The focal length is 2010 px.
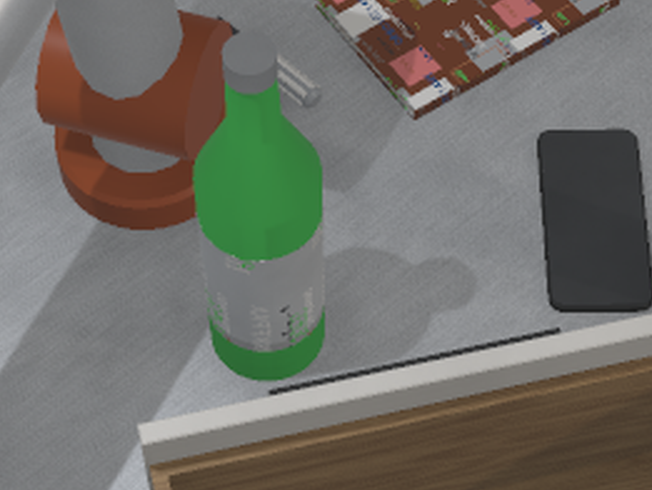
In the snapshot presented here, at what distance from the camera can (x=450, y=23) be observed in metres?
1.460

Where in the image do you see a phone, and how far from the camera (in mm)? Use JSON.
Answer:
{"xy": [593, 221], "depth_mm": 1372}

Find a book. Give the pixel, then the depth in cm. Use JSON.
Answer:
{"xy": [465, 3], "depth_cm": 147.0}

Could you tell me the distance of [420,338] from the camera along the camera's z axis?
133.3 cm

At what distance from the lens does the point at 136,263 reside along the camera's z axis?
1.367 meters

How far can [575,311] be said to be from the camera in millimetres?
1340

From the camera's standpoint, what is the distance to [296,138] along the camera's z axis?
1.152 metres
